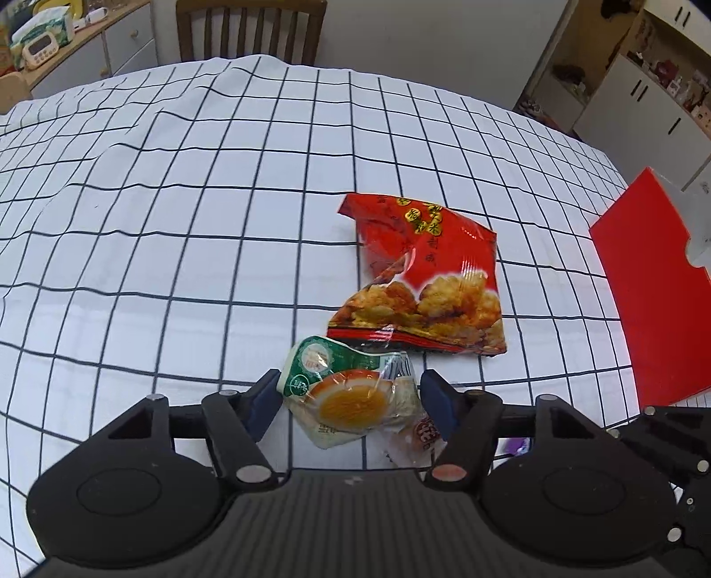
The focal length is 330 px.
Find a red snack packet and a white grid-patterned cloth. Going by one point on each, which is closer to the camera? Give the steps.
Red snack packet: pixel (433, 294), depth ≈ 15.0 cm
White grid-patterned cloth: pixel (173, 237), depth ≈ 19.9 cm
Depths: 15.0 < 19.9
Closer to the camera: red snack packet
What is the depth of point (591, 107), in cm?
162.8
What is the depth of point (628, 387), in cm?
20.8
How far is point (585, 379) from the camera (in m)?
0.204
